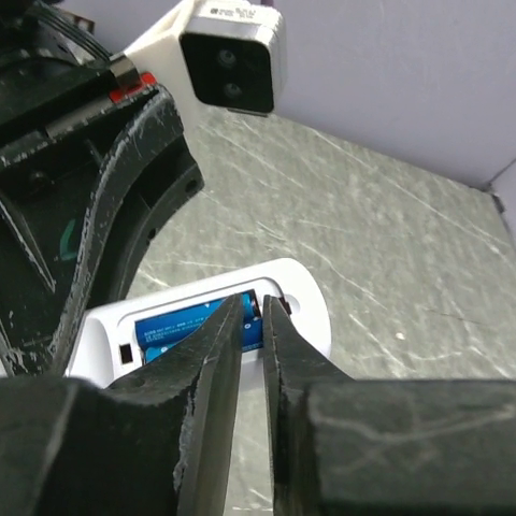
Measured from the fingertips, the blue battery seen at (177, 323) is 3 centimeters away.
